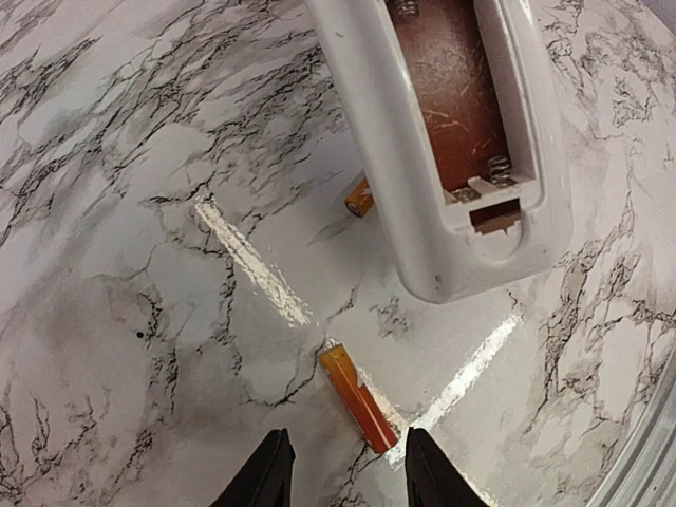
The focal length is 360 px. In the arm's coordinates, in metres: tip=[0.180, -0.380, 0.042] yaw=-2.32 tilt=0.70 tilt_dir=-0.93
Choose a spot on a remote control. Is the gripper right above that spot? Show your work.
Remote control: at (444, 148)
Where the gripper would land: (336, 425)
Error right in the picture: about 0.020 m
Error up in the picture: about 0.071 m
Picture right, in the arm's axes = (cos(yaw), sin(yaw)) = (cos(-2.32), sin(-2.32)) = (-0.681, -0.732)
Picture up, in the arm's axes = (-sin(yaw), cos(yaw)) = (0.732, -0.681)
Move = error right * picture right + error up * picture up = 0.020 * (-0.681, -0.732) + 0.071 * (0.732, -0.681) = (0.038, -0.063) m
Goal = tip + move = (0.180, -0.380) + (0.038, -0.063) = (0.218, -0.443) m
Length of the move = sqrt(0.038^2 + (-0.063)^2) = 0.074 m
Lined up (within 0.02 m)? 0.074 >= 0.02, so no
